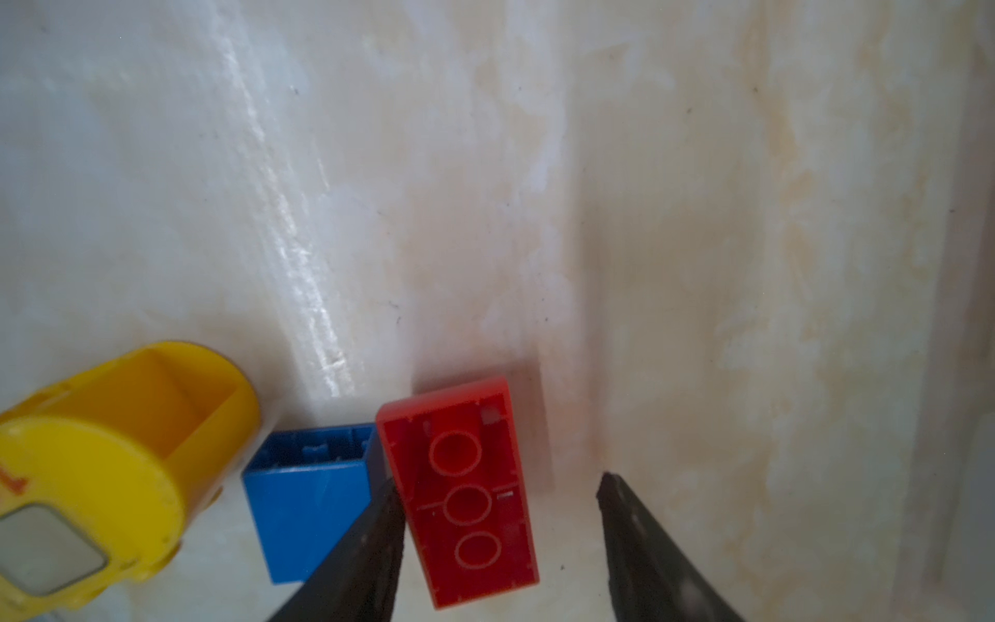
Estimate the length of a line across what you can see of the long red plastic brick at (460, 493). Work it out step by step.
True size ≈ 3.1 cm
Edges: (404, 508), (522, 478)
Apparent size = √((522 − 404)² + (508 − 478)²) = 122 px
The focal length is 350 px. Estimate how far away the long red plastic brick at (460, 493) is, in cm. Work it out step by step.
Distance from the camera = focal length × true size ÷ apparent size = 350 × 3.1 ÷ 122 = 8.9 cm
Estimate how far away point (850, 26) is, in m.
0.091
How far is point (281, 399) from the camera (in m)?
0.102
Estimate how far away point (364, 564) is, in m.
0.068
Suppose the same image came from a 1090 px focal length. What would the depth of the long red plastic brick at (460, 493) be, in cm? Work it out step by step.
Distance from the camera = focal length × true size ÷ apparent size = 1090 × 3.1 ÷ 122 = 27.7 cm
